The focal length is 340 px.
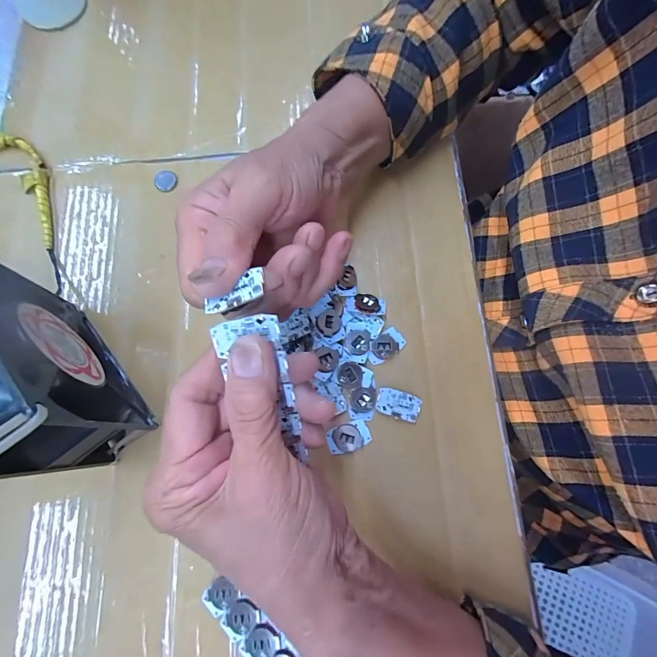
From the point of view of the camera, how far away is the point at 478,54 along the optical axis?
248 mm

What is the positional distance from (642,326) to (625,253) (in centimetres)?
4.4

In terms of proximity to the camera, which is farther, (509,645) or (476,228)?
(476,228)

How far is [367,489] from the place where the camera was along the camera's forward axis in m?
0.27

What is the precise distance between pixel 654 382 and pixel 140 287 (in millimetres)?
344

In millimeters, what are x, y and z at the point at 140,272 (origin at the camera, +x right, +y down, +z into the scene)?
(-152, -45, 277)

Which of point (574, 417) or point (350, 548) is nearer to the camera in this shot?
point (350, 548)

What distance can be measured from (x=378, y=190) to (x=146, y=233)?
196 millimetres

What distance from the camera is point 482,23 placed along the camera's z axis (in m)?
0.24

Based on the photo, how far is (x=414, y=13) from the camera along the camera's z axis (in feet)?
0.76

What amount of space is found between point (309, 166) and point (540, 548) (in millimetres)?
433

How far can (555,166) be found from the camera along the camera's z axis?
22.0cm

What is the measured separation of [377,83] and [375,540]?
1.019 ft

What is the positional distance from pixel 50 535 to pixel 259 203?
0.862ft

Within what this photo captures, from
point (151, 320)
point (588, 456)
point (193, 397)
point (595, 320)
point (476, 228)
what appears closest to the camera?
point (193, 397)

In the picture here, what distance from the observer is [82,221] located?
0.29 m

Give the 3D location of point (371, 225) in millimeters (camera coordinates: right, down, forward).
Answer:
(35, -84, 277)

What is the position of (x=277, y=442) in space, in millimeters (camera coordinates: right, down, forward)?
(-21, 48, 143)

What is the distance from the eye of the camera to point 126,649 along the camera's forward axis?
21.5 cm

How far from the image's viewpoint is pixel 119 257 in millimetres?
282

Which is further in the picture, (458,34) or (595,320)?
(458,34)

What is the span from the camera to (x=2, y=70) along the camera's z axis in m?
0.32

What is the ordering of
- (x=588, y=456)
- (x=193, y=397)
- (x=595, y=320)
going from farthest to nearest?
(x=588, y=456) → (x=595, y=320) → (x=193, y=397)
